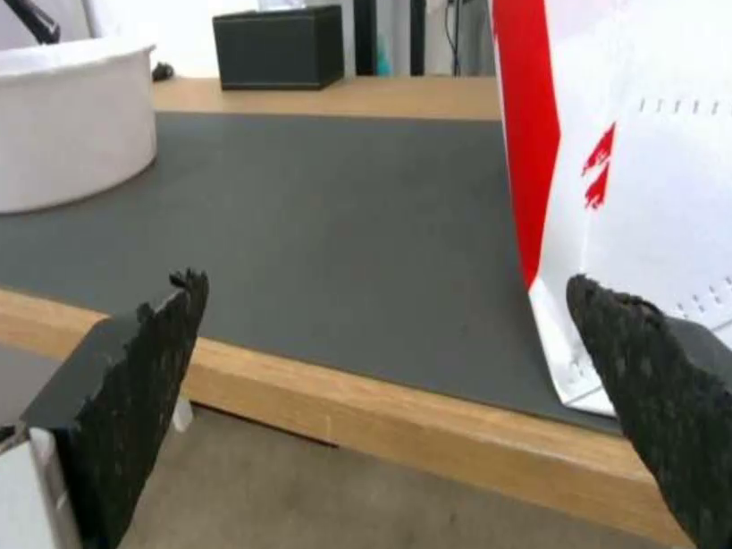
Find the depth of the point at (253, 88). Answer in a sentence. -> The camera sees the point at (253, 88) at a depth of 77.1 cm.
What's the distance from my viewpoint to the point at (701, 249)? Answer in a sentence. -> From the lens, the point at (701, 249) is about 16.8 cm away.
Give an estimate of the distance between the point at (441, 154) and the point at (517, 255). Answer in a sentence. -> The actual distance between the point at (441, 154) and the point at (517, 255) is close to 18.0 cm.
If I drew a straight line from the point at (55, 515) to the point at (253, 88), how long would it be? Answer in a sentence. -> From the point at (55, 515) to the point at (253, 88) it is 77.8 cm.
Next, the distance between the point at (96, 261) and the point at (701, 249). Answer in a sentence. -> A string stretched from the point at (96, 261) to the point at (701, 249) would measure 36.6 cm.
Which one is farther, camera-wise: the point at (96, 261) or the point at (3, 196)? Answer in a sentence. -> As for the point at (96, 261) and the point at (3, 196), the farther away is the point at (3, 196).
Depth to the point at (517, 255), please. Answer in a sentence. -> Seen from the camera, the point at (517, 255) lies at a depth of 30.3 cm.
